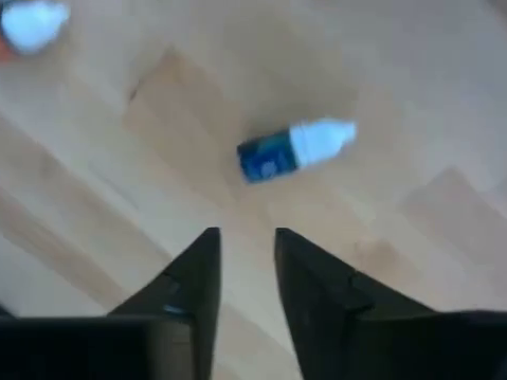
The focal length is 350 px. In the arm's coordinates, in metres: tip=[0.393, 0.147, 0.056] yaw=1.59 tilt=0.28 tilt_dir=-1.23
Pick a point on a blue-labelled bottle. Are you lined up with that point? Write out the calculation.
Blue-labelled bottle: pixel (278, 154)
Spot straight below the gripper: (278, 174)
Error right in the image ≈ 0.001 m
Error up in the image ≈ 0.015 m
Image right, in the arm's axes = (cos(yaw), sin(yaw)) = (cos(1.59), sin(1.59)) = (-0.019, 1.000)
Image up, in the arm's axes = (-sin(yaw), cos(yaw)) = (-1.000, -0.019)
Move = error right * image right + error up * image up = 0.001 * (-0.019, 1.000) + 0.015 * (-1.000, -0.019) = (-0.015, 0.001) m
Goal = tip + move = (0.393, 0.147) + (-0.015, 0.001) = (0.378, 0.148) m
Distance to move = sqrt((-0.015)^2 + 0.001^2) = 0.015 m
Lined up (within 0.02 m)? 0.015 < 0.02, so yes
